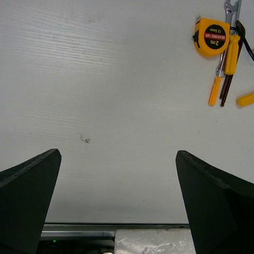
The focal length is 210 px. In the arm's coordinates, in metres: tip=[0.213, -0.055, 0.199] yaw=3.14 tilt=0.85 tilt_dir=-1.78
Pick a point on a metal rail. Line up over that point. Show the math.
Metal rail: at (80, 229)
Going straight down, the gripper lands at: (96, 134)
Error right in the image ≈ -0.028 m
Error up in the image ≈ -0.160 m
Image right, in the arm's axes = (cos(yaw), sin(yaw)) = (cos(3.14), sin(3.14)) = (-1.000, 0.002)
Image up, in the arm's axes = (-sin(yaw), cos(yaw)) = (-0.002, -1.000)
Move = error right × image right + error up × image up = -0.028 × (-1.000, 0.002) + (-0.160) × (-0.002, -1.000) = (0.028, 0.160) m
New position = tip + move = (0.213, -0.055) + (0.028, 0.160) = (0.241, 0.105) m
Length of the move = √(0.028² + 0.160²) = 0.162 m
Lined up before moving (within 0.02 m)? 0.162 ≥ 0.02, so no
